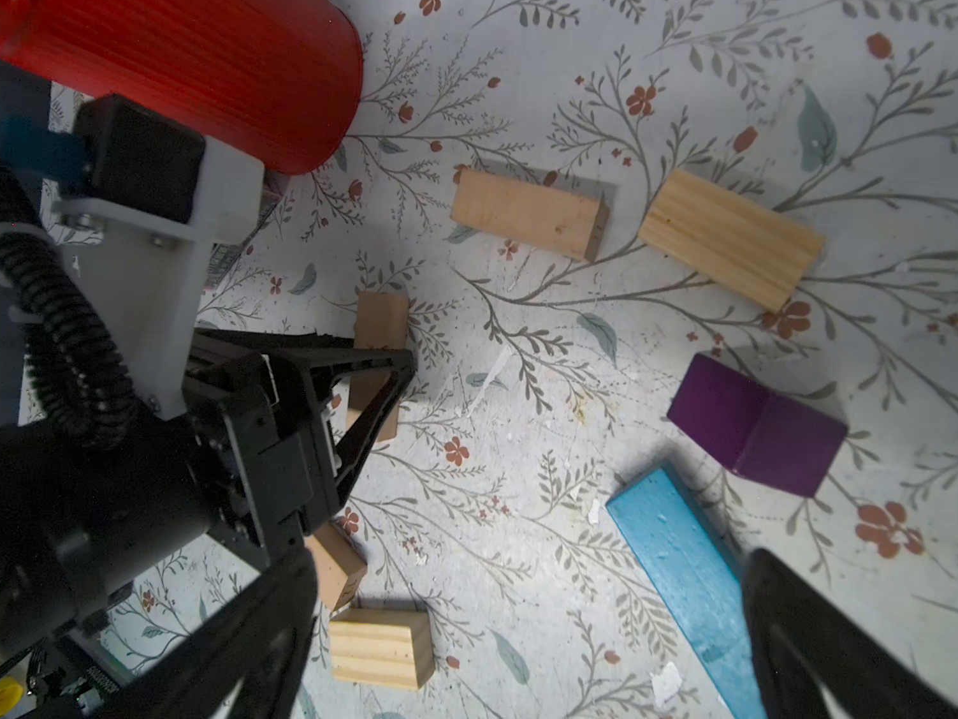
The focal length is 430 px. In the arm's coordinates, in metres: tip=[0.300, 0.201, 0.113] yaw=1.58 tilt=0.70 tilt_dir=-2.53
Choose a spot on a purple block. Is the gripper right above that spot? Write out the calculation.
Purple block: pixel (754, 425)
Going straight down, the gripper lands at: (628, 470)
Gap right in the image: about 0.050 m
Gap up in the image: about 0.024 m
Image right, in the arm's axes = (cos(yaw), sin(yaw)) = (cos(1.58), sin(1.58)) = (-0.009, 1.000)
Image up, in the arm's axes = (-sin(yaw), cos(yaw)) = (-1.000, -0.009)
Move = gap right * image right + gap up * image up = 0.050 * (-0.009, 1.000) + 0.024 * (-1.000, -0.009) = (-0.024, 0.050) m
Target = tip + move = (0.300, 0.201) + (-0.024, 0.050) = (0.276, 0.251) m
Length of the move = sqrt((-0.024)^2 + 0.050^2) = 0.055 m
Lined up (within 0.02 m)? 0.055 >= 0.02, so no
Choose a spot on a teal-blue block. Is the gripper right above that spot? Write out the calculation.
Teal-blue block: pixel (674, 551)
Going straight down, the gripper lands at: (628, 470)
Gap right in the image: about 0.021 m
Gap up in the image: about -0.024 m
Image right, in the arm's axes = (cos(yaw), sin(yaw)) = (cos(1.58), sin(1.58)) = (-0.009, 1.000)
Image up, in the arm's axes = (-sin(yaw), cos(yaw)) = (-1.000, -0.009)
Move = gap right * image right + gap up * image up = 0.021 * (-0.009, 1.000) + (-0.024) * (-1.000, -0.009) = (0.024, 0.021) m
Target = tip + move = (0.300, 0.201) + (0.024, 0.021) = (0.324, 0.222) m
Length of the move = sqrt(0.024^2 + 0.021^2) = 0.032 m
Lined up (within 0.02 m)? 0.032 >= 0.02, so no
